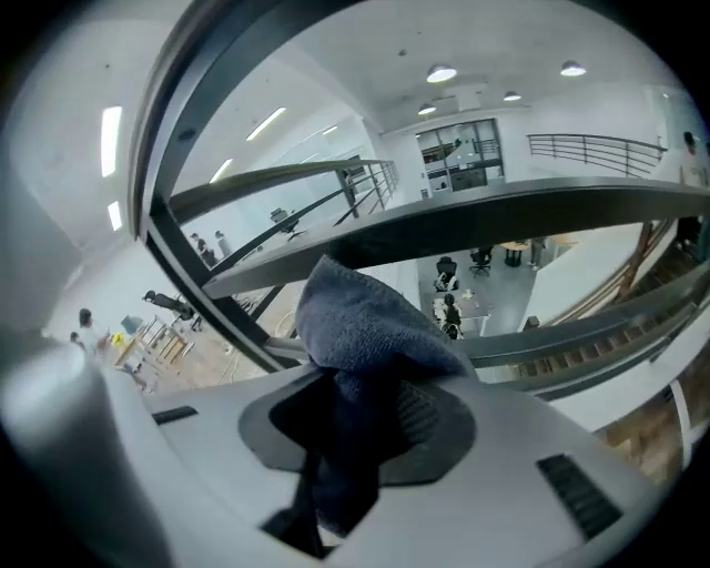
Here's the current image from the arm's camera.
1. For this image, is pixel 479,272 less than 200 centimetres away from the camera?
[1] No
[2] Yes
1
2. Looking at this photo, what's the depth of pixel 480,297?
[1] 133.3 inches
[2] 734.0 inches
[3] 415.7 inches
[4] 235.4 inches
1
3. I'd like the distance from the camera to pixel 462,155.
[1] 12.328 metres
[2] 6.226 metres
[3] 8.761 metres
2
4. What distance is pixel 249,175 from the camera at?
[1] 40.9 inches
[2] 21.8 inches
2
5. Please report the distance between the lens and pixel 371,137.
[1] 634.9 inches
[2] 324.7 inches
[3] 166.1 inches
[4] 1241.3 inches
3
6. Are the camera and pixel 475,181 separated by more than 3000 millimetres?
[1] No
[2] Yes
2
